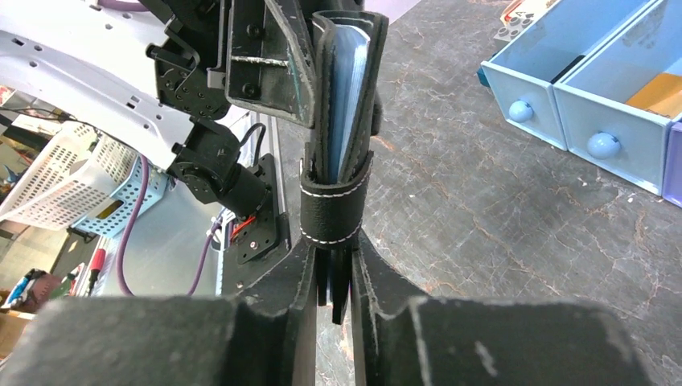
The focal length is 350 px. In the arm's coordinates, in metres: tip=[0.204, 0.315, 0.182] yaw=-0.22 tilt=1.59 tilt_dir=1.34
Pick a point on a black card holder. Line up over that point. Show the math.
Black card holder: pixel (334, 211)
Going straight down, the gripper lands at: (462, 343)
Error right in the picture ≈ 0.022 m, after correcting for the viewing angle (in raw pixels, the point is left of the landing spot)
Error up in the picture ≈ -0.020 m, after correcting for the viewing angle (in raw pixels, the point is above the landing spot)
Picture right, in the arm's axes = (cos(yaw), sin(yaw)) = (cos(-0.22), sin(-0.22)) = (0.976, -0.218)
Picture up, in the arm's axes = (-sin(yaw), cos(yaw)) = (0.218, 0.976)
Move = error right · picture right + error up · picture up = 0.022 · (0.976, -0.218) + (-0.020) · (0.218, 0.976) = (0.017, -0.024) m
New position = tip + move = (0.204, 0.315) + (0.017, -0.024) = (0.221, 0.291) m
Length of the move = √(0.017² + (-0.024)²) = 0.029 m
Lined up before the move (within 0.02 m)? 0.029 ≥ 0.02, so no
